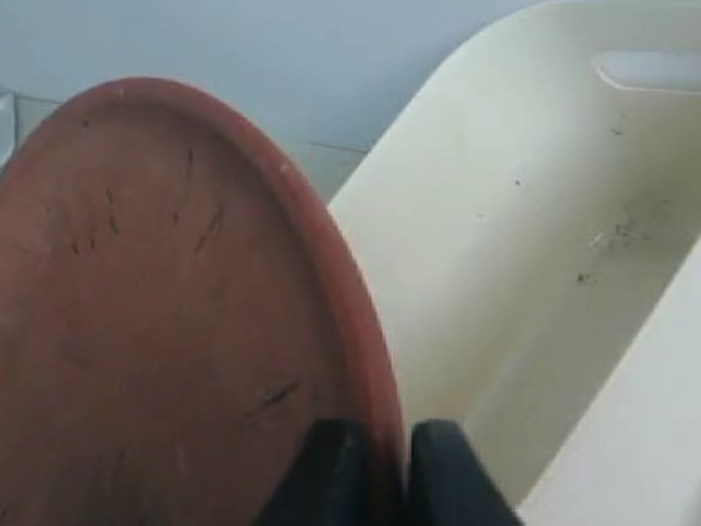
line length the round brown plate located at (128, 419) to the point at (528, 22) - 31.3 cm.
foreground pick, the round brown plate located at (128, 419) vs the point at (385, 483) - The point at (385, 483).
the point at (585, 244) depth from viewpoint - 48.1 cm.
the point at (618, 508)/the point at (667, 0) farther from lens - The point at (667, 0).
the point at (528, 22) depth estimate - 41.2 cm.
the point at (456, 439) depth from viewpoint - 11.0 cm.
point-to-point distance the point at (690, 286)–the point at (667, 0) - 13.7 cm.
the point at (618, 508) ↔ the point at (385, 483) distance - 20.0 cm.
